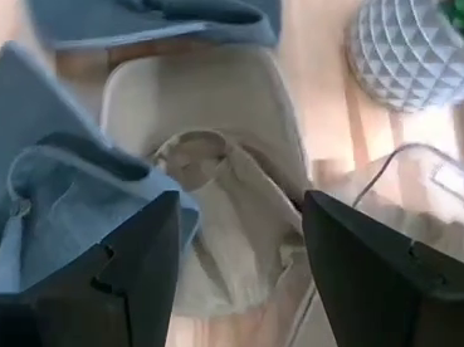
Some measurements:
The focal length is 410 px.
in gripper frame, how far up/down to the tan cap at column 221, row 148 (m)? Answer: down 0.070
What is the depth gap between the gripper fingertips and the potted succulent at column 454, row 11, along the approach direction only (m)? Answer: 0.196
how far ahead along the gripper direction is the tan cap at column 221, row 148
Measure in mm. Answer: 211
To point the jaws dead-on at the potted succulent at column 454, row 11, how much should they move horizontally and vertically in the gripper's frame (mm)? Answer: right 159; up 38
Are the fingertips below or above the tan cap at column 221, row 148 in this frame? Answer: below
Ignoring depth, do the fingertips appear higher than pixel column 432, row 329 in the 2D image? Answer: yes
